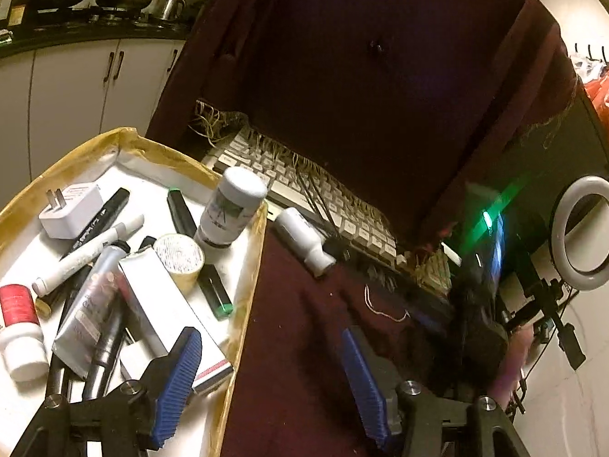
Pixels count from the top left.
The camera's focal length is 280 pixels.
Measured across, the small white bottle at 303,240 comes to 37 mm.
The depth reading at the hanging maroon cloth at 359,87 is 313 mm.
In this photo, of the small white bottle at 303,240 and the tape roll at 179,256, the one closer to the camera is the tape roll.
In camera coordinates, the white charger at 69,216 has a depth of 175 mm.
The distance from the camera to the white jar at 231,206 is 205 mm.
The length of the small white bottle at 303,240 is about 87 mm.
